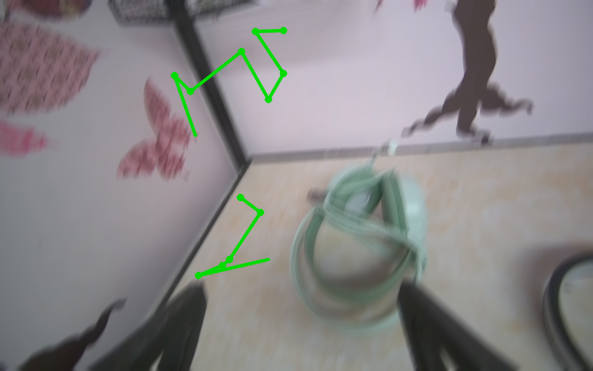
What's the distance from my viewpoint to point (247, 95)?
53.7 centimeters
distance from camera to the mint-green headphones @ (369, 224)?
27.1 centimeters
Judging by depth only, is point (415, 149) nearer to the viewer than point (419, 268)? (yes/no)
No
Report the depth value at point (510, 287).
25.3 centimeters
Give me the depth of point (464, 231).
31.8 centimeters
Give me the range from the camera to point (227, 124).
56.7 centimeters
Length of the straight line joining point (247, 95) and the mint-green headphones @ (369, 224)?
43.2 centimeters
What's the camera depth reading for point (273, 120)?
56.4 centimeters
